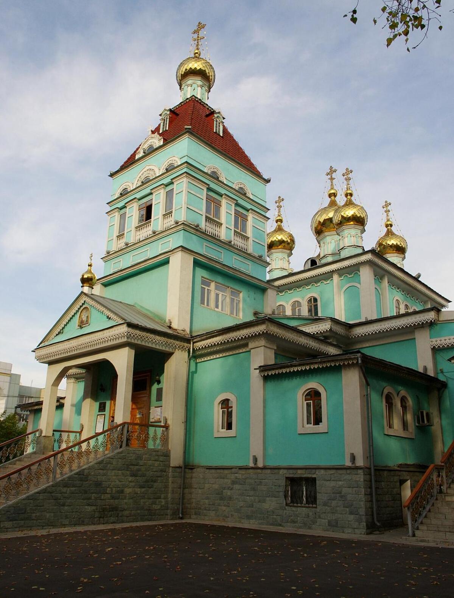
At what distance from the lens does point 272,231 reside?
35.5 metres

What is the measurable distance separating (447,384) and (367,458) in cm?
576

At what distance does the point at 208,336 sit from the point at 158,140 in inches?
378

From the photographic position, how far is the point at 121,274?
68.8ft

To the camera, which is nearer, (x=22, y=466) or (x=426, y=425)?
(x=22, y=466)

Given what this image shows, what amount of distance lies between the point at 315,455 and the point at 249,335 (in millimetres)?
4093

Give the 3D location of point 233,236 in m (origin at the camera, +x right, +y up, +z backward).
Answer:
(0.25, 2.50, -21.33)

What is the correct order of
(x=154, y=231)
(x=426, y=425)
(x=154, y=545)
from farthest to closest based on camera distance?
1. (x=154, y=231)
2. (x=426, y=425)
3. (x=154, y=545)

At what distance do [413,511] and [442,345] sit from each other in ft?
24.8

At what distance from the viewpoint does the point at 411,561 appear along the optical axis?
28.5 feet

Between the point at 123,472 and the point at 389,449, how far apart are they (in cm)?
730

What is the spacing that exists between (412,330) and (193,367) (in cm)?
791

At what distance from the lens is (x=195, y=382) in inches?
693

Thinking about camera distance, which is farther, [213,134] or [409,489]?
[213,134]

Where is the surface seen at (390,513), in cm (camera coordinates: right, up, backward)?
(405, -530, -1312)

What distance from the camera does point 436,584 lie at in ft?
23.0

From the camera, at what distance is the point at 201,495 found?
15.9 metres

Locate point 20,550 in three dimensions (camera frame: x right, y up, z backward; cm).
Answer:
(-376, -458, -968)

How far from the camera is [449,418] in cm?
1662

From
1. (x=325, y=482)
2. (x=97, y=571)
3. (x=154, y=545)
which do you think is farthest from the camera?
(x=325, y=482)

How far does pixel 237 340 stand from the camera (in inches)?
645

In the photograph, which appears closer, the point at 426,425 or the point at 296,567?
the point at 296,567

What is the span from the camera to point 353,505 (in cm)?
1247
